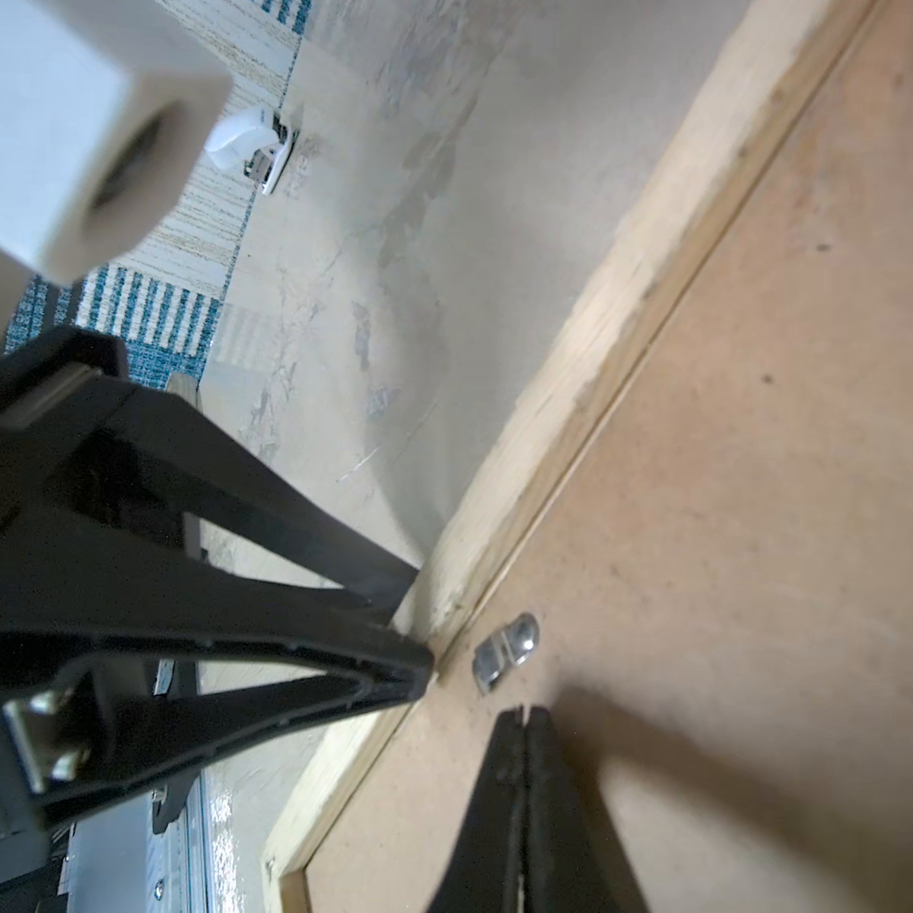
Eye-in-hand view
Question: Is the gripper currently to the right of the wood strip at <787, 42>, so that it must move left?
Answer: no

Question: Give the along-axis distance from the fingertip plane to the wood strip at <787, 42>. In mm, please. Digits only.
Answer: 29

